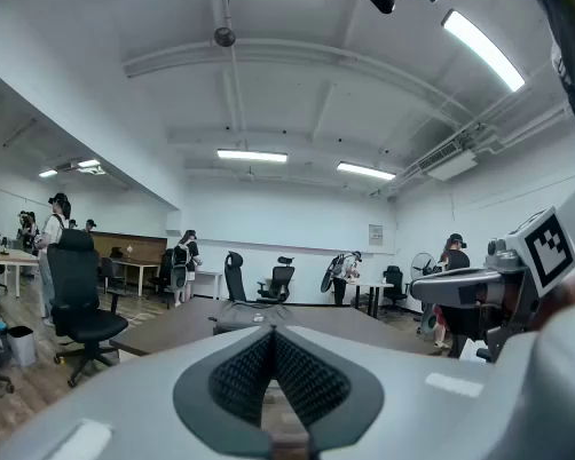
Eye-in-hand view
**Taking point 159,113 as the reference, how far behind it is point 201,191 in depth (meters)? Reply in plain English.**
Roughly 1.66 meters farther from the camera.

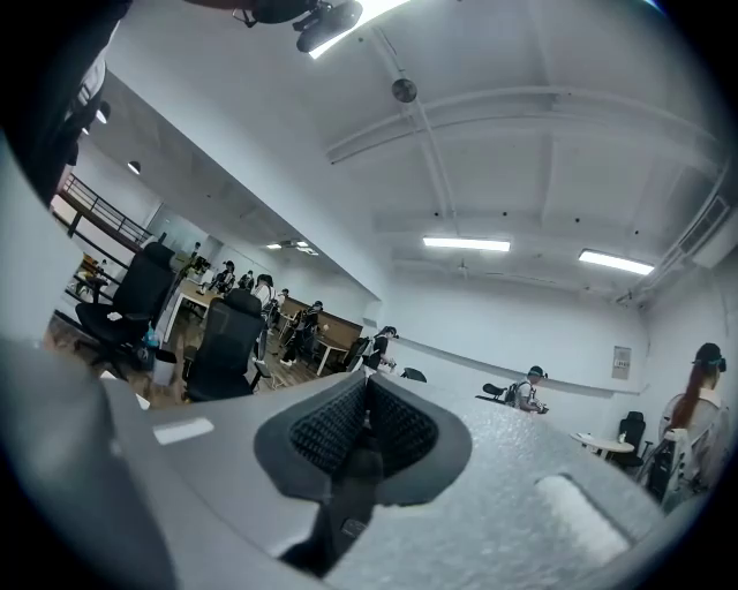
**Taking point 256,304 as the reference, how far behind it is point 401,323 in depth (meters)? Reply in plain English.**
Roughly 2.25 meters farther from the camera.

